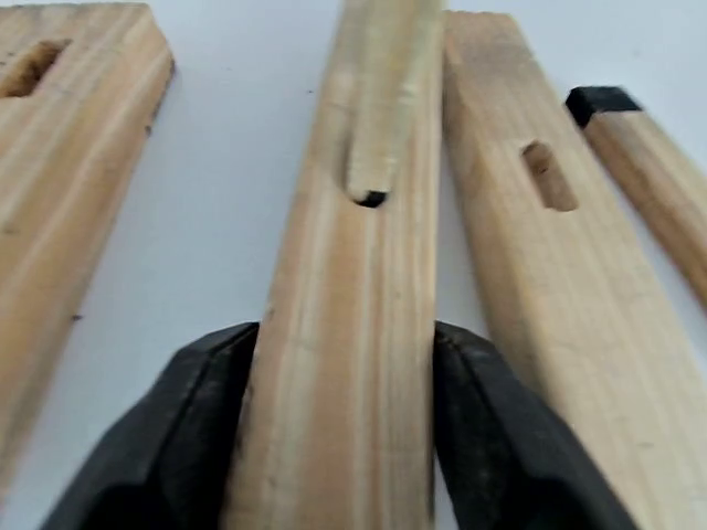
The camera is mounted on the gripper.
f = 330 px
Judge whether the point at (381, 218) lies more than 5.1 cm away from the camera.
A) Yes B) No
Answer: A
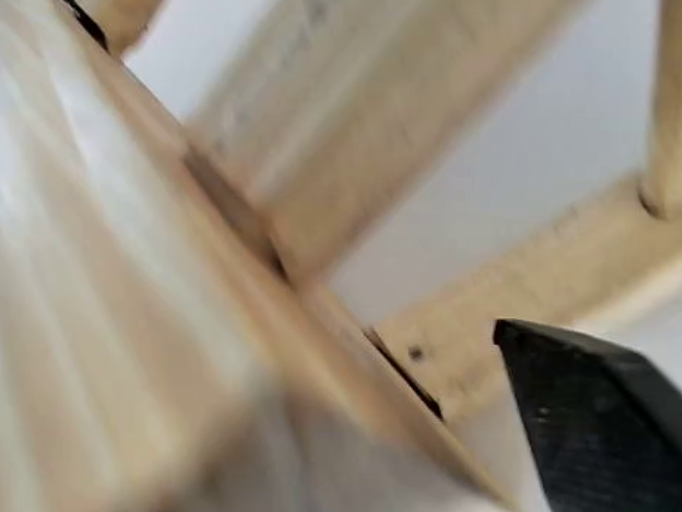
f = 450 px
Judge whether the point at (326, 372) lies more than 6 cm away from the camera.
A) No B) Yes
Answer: B
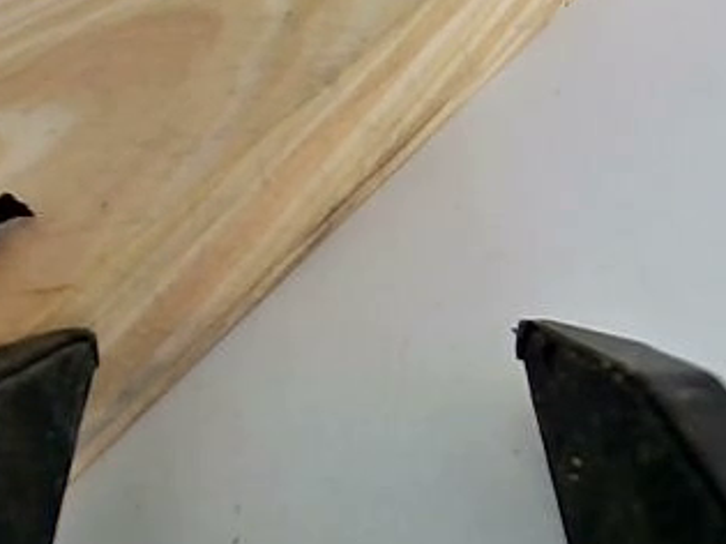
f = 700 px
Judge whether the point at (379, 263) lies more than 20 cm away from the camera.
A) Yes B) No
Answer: B
